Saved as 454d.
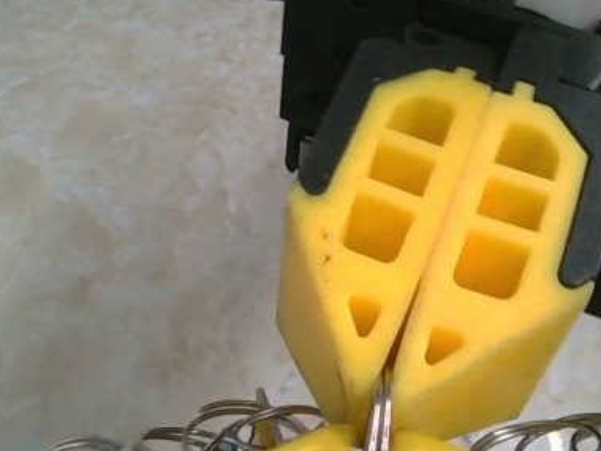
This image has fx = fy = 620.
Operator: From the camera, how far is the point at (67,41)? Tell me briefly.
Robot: The depth is 610 mm.
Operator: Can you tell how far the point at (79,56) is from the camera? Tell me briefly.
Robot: About 595 mm from the camera.
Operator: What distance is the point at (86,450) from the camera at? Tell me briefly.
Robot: It's roughly 351 mm from the lens.
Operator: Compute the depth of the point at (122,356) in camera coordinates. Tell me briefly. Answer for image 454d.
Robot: 390 mm from the camera.
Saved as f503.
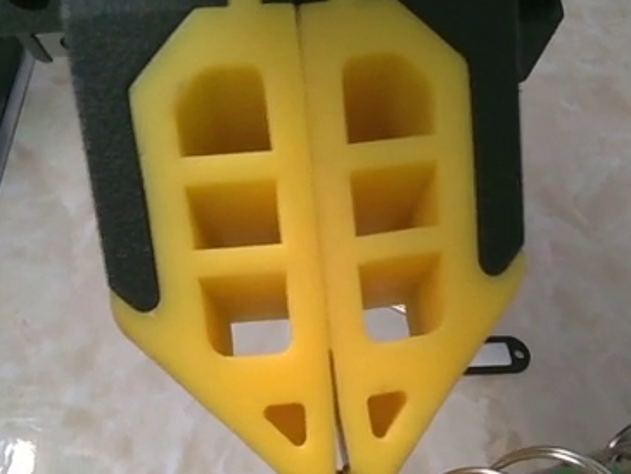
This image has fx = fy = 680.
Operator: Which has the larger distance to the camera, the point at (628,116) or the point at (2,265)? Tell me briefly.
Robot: The point at (628,116) is more distant.
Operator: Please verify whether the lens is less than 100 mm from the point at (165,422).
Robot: nope
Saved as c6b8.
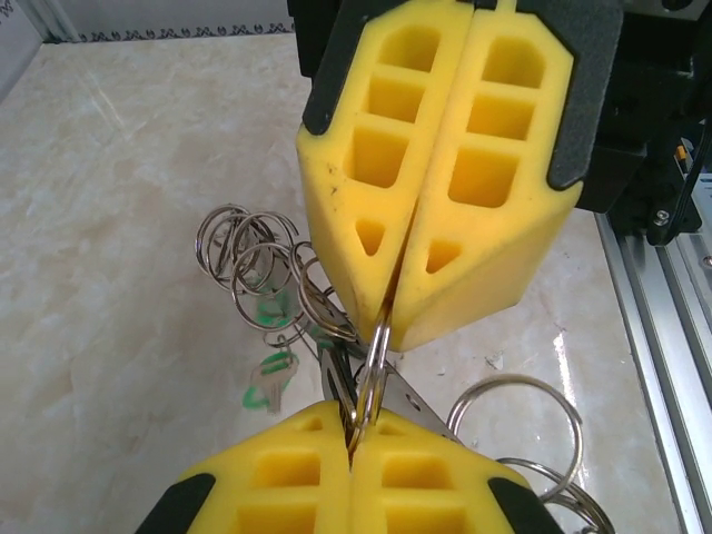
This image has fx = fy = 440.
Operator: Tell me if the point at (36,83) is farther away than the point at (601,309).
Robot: yep
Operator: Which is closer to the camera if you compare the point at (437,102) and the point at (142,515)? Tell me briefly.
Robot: The point at (437,102) is nearer.
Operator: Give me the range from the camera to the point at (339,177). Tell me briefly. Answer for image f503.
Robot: It's 81 mm away.
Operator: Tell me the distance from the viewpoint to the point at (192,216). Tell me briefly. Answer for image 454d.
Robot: Approximately 466 mm.
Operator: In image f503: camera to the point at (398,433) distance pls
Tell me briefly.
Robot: It's 85 mm away.
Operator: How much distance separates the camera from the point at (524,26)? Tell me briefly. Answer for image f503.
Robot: Estimated at 125 mm.
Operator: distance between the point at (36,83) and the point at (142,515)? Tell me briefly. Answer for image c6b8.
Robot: Looks like 587 mm.
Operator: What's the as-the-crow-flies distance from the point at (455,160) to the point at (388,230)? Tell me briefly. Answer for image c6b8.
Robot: Straight line: 17 mm.
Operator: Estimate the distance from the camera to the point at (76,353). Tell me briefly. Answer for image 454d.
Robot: That's 391 mm.
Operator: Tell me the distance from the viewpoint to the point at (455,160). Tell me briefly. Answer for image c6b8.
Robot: Roughly 75 mm.
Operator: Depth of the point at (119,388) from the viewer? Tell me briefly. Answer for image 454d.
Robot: Its depth is about 376 mm.
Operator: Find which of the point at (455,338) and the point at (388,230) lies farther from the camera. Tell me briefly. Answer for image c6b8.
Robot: The point at (455,338), it's more distant.
